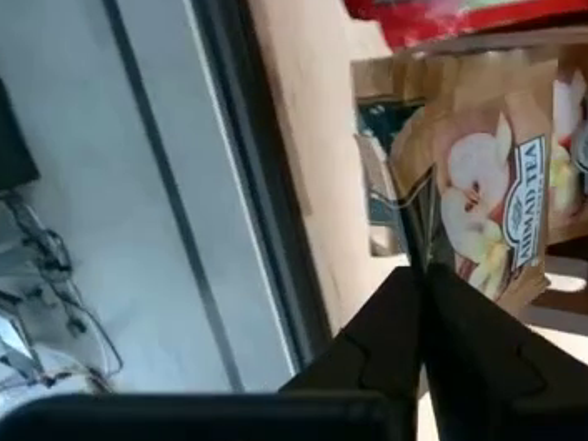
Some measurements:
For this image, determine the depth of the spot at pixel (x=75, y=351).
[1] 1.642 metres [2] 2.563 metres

2

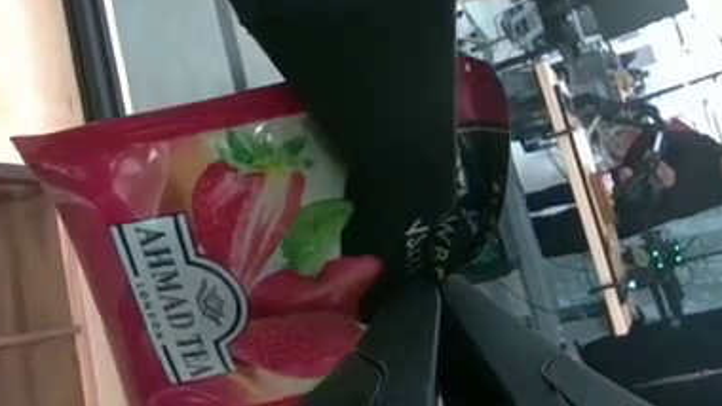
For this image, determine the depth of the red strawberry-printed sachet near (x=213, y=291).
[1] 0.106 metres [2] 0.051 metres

1

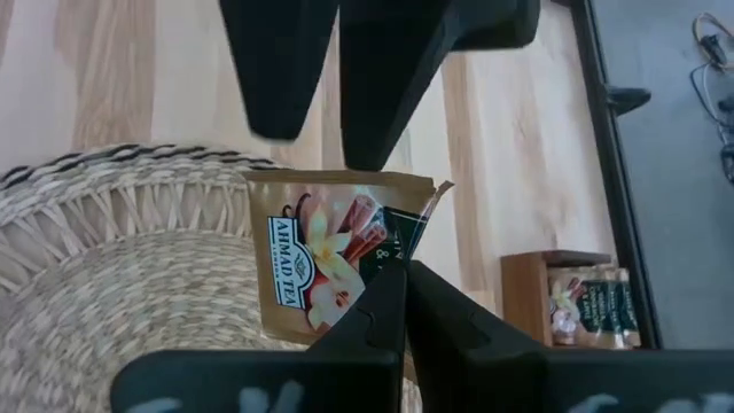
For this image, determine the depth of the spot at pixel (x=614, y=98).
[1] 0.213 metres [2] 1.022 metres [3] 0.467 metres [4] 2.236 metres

3

